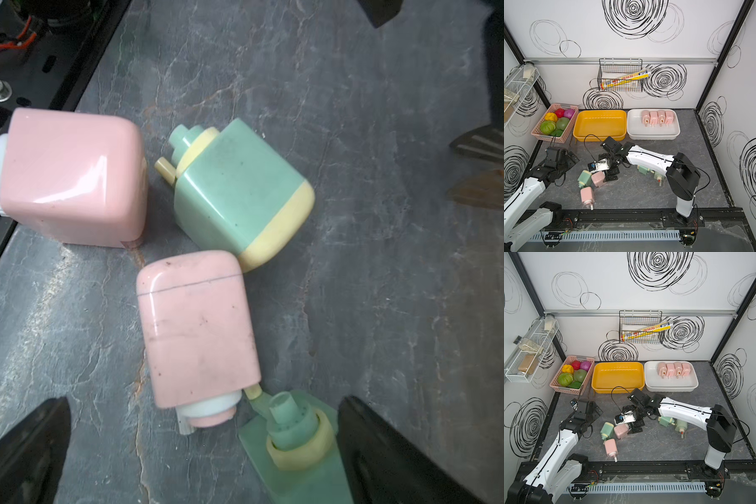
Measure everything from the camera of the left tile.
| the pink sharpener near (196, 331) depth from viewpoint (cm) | 12.8 |
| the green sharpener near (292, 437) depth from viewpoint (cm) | 14.5 |
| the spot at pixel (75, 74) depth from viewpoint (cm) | 20.3 |
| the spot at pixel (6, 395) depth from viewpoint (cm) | 16.0 |
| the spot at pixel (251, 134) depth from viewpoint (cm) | 15.7 |
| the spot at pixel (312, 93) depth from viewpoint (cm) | 26.9 |
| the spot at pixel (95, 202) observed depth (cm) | 12.5 |
